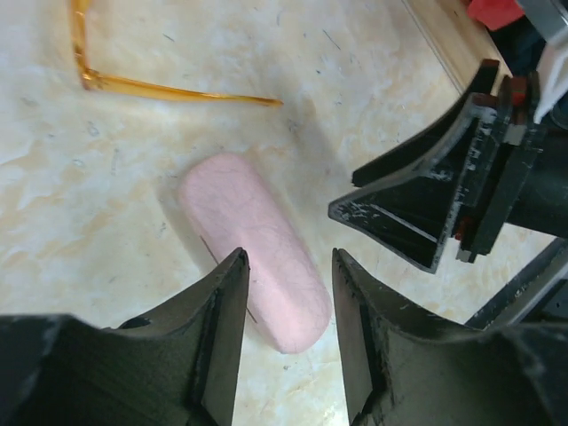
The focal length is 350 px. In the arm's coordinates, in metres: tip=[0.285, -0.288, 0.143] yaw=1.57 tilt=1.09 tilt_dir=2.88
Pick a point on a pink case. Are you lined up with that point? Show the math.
Pink case: pixel (229, 206)
Spot straight below the gripper: (219, 262)
Error right in the image: about -0.004 m
Error up in the image: about 0.037 m
Image right, in the arm's axes = (cos(yaw), sin(yaw)) = (cos(1.57), sin(1.57)) = (0.001, 1.000)
Image up, in the arm's axes = (-sin(yaw), cos(yaw)) = (-1.000, 0.001)
Move = error right * image right + error up * image up = -0.004 * (0.001, 1.000) + 0.037 * (-1.000, 0.001) = (-0.037, -0.004) m
Goal = tip + move = (0.285, -0.288) + (-0.037, -0.004) = (0.248, -0.292) m
Length of the move = sqrt((-0.037)^2 + (-0.004)^2) = 0.037 m
Lined up (within 0.02 m)? 0.037 >= 0.02, so no
